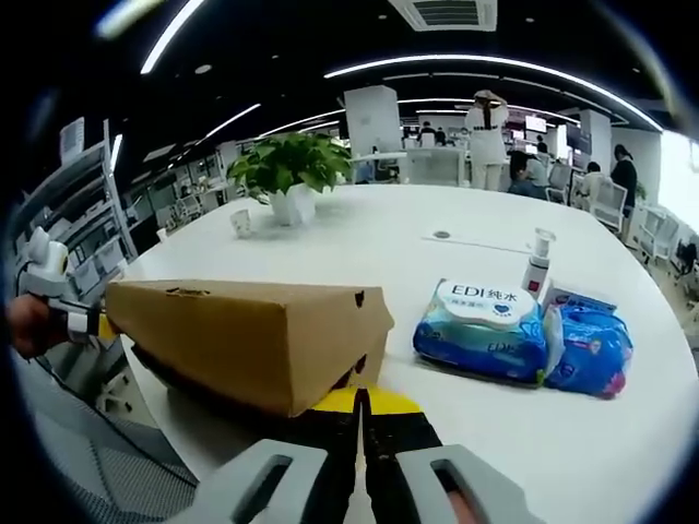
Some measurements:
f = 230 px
- Who's closer to the camera, the point at (428, 288) or the small spray bottle @ (535, 262)? Reply in plain English.
- The small spray bottle @ (535, 262) is nearer the lens.
- What distance separates the point at (421, 167) from the small spray bottle @ (535, 262), in mm? Reply in plain English.
- It's about 1773 mm.
- In terms of distance from the camera, by what margin does the point at (363, 245) exceed the point at (512, 391), in mm? Reply in plain English.
- My estimate is 323 mm.
